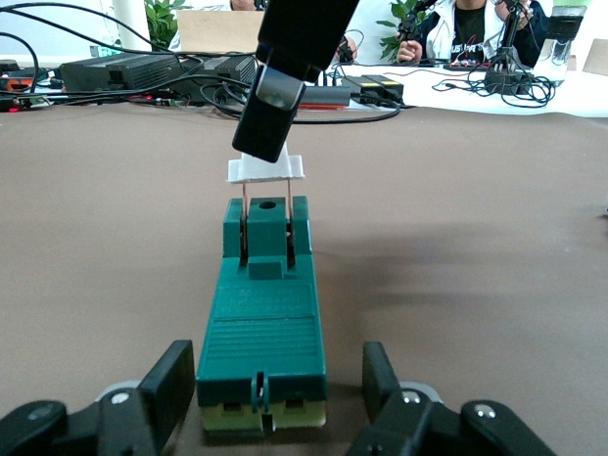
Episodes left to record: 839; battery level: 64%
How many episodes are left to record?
839 episodes
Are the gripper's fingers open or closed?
Open
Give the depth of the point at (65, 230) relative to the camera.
263 mm.
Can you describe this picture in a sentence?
A green knife switch with a white handle sits on a brown surface between two black gripper fingers, with another black part above it and cables, equipment and people in the background.
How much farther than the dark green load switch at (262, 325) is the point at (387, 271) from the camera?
81 mm.
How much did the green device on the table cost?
The photo can't show its price.
